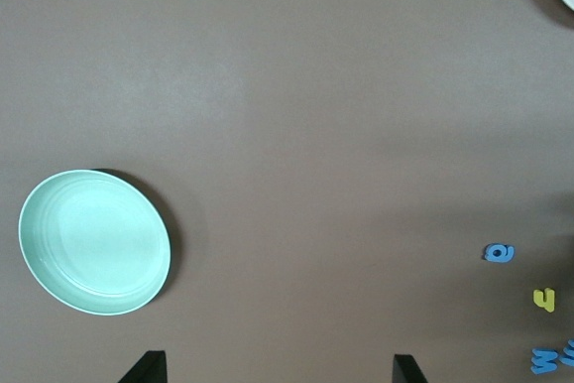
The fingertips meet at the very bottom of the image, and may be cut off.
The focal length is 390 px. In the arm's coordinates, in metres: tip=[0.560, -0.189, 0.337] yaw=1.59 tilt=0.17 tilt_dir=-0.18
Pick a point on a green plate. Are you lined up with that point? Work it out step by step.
Green plate: at (93, 237)
Where the gripper would land: (304, 208)
Offset right in the image ≈ -0.285 m
Offset up in the image ≈ -0.034 m
Image right, in the arm's axes = (cos(yaw), sin(yaw)) = (cos(1.59), sin(1.59)) = (-0.019, 1.000)
Image up, in the arm's axes = (-sin(yaw), cos(yaw)) = (-1.000, -0.019)
Move = offset right × image right + offset up × image up = -0.285 × (-0.019, 1.000) + (-0.034) × (-1.000, -0.019) = (0.039, -0.284) m
Target = tip + move = (0.560, -0.189) + (0.039, -0.284) = (0.599, -0.473) m
Distance to move = √(0.039² + (-0.284)²) = 0.287 m
Lined up (within 0.02 m)? 0.287 ≥ 0.02, so no
